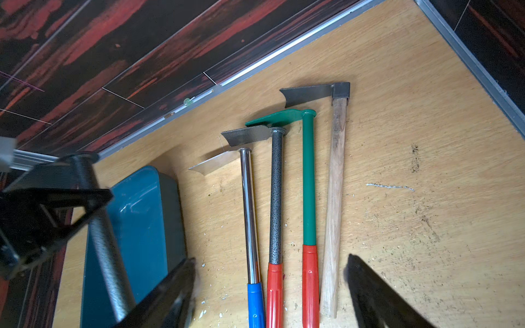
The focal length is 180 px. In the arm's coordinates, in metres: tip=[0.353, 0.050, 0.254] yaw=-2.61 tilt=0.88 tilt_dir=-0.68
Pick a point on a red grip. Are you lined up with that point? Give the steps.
Red grip: pixel (310, 267)
Spot straight below the gripper: (322, 244)
Error right in the image ≈ -0.020 m
Error up in the image ≈ -0.031 m
Image right, in the arm's axes = (cos(yaw), sin(yaw)) = (cos(-2.61), sin(-2.61)) = (-0.862, -0.507)
Image up, in the arm's axes = (-sin(yaw), cos(yaw)) = (0.507, -0.862)
Move = error right * image right + error up * image up = -0.020 * (-0.862, -0.507) + (-0.031) * (0.507, -0.862) = (0.002, 0.037) m
Target = tip + move = (0.353, 0.050) + (0.002, 0.037) = (0.355, 0.087) m
Length of the move = sqrt(0.002^2 + 0.037^2) = 0.037 m
Lined up (within 0.02 m)? 0.037 >= 0.02, so no
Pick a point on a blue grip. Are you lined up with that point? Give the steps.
Blue grip: pixel (256, 303)
Spot straight below the gripper: (322, 244)
Error right in the image ≈ -0.116 m
Error up in the image ≈ -0.088 m
Image right, in the arm's axes = (cos(yaw), sin(yaw)) = (cos(-2.61), sin(-2.61)) = (-0.862, -0.507)
Image up, in the arm's axes = (-sin(yaw), cos(yaw)) = (0.507, -0.862)
Move = error right * image right + error up * image up = -0.116 * (-0.862, -0.507) + (-0.088) * (0.507, -0.862) = (0.055, 0.135) m
Target = tip + move = (0.353, 0.050) + (0.055, 0.135) = (0.408, 0.185) m
Length of the move = sqrt(0.055^2 + 0.135^2) = 0.146 m
Lined up (within 0.02 m)? 0.146 >= 0.02, so no
